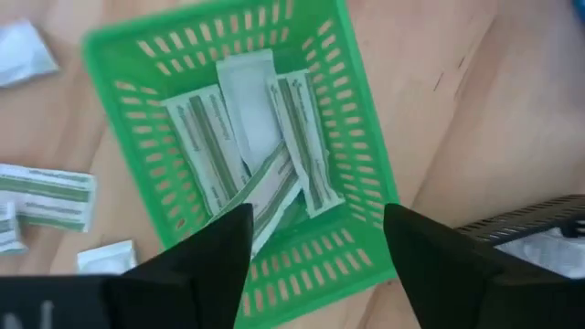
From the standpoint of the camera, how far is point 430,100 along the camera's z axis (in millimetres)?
209

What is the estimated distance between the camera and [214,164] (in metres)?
0.177

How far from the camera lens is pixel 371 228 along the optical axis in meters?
0.178

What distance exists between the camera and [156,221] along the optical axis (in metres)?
0.128

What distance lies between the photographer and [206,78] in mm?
175

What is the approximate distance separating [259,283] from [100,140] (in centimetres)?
12.5

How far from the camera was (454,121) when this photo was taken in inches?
8.44

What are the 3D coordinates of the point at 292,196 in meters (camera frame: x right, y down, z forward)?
(-0.002, 0.019, 0.185)

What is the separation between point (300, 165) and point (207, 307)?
125mm

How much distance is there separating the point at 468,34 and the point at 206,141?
0.195 metres

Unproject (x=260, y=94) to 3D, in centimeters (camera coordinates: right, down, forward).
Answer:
(-2.0, -4.4, 17.7)

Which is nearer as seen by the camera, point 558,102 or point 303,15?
point 303,15

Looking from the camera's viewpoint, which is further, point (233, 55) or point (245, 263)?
point (233, 55)

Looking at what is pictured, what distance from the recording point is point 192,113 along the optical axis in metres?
0.172

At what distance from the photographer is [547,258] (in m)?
0.199

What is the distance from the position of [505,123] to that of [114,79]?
10.12 inches

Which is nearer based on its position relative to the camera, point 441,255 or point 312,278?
point 441,255

